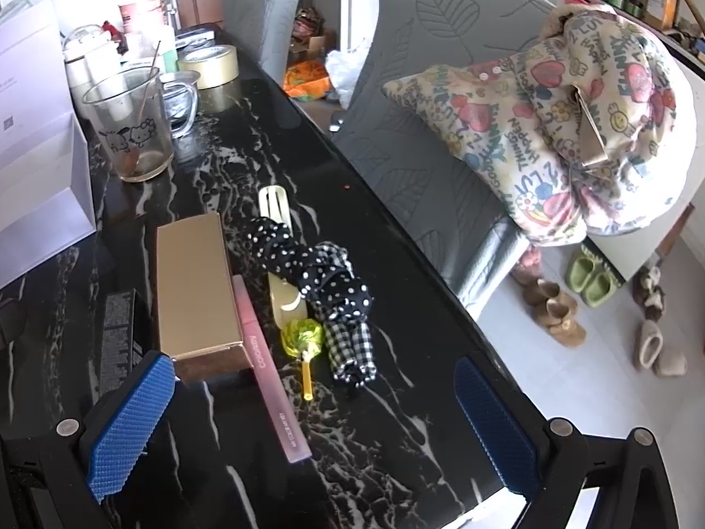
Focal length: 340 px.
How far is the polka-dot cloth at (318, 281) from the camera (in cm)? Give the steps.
Physical size ≈ 10.7 cm
Edge pixels: (280, 223), (375, 366)
Size in pixels = √((375 − 280)² + (366 − 223)²) = 172 px
Depth = focal length × physical size / size in pixels = 340 × 10.7 / 172 = 21.2 cm
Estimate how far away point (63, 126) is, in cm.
36.6
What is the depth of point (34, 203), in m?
0.33
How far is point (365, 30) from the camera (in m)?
1.76
